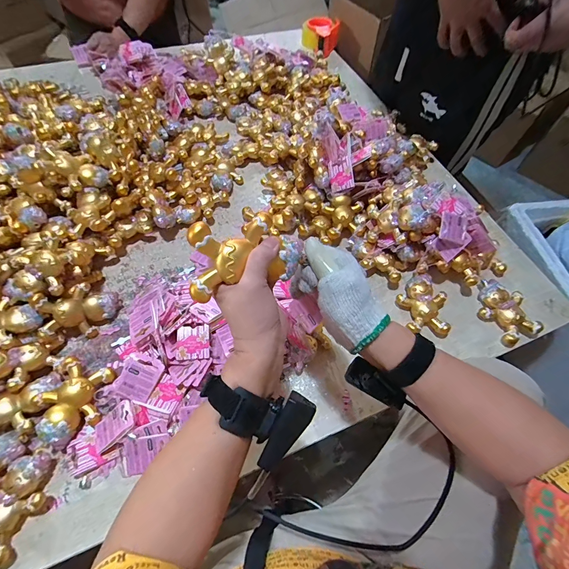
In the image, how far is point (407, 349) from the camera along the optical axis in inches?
11.83

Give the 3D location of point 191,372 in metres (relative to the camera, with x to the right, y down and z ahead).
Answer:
(-0.133, 0.127, 0.453)

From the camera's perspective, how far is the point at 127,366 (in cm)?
46.0

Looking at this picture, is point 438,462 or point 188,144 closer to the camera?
point 438,462

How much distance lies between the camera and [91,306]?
508 millimetres

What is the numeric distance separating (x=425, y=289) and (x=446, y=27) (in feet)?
1.540

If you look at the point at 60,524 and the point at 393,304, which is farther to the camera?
the point at 393,304

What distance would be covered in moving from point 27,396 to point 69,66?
3.022 ft

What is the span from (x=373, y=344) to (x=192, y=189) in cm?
48.8

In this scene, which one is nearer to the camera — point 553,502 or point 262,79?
point 553,502

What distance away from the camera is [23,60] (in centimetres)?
158.0

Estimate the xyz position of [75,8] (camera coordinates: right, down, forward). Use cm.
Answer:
(-63.4, -83.9, 97.5)

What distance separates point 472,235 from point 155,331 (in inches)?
21.58

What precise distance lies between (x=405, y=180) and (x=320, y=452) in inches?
36.53

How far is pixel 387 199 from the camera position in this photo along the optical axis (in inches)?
23.73

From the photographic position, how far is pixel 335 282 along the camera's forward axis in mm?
304

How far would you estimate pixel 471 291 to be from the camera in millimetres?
580

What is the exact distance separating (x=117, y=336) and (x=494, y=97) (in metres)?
0.869

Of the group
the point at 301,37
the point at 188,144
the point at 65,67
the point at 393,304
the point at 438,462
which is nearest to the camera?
the point at 438,462

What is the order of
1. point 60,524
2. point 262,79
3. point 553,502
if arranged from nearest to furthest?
point 553,502 < point 60,524 < point 262,79

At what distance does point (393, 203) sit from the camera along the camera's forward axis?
56.0cm

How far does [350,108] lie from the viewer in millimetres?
679

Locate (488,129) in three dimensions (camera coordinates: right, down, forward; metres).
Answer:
(0.472, -0.358, 0.714)
